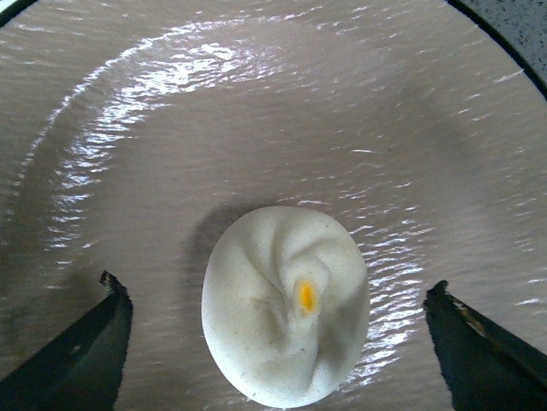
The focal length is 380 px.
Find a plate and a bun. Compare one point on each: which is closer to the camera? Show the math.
Plate: pixel (225, 130), depth: about 12.6 cm
Bun: pixel (286, 306), depth: about 9.7 cm
Depths: 9.7 < 12.6
Closer: bun
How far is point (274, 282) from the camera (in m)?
0.098
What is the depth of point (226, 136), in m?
0.126
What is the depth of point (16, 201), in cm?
10.6
